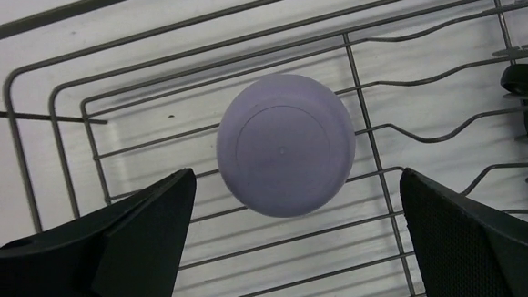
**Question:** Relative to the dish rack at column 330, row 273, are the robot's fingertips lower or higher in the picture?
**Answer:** Higher.

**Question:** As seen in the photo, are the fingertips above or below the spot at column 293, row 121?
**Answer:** Below.

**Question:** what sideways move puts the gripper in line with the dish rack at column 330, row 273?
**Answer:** 2.6 cm right.

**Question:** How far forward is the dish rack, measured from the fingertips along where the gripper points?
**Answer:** 0.6 cm.

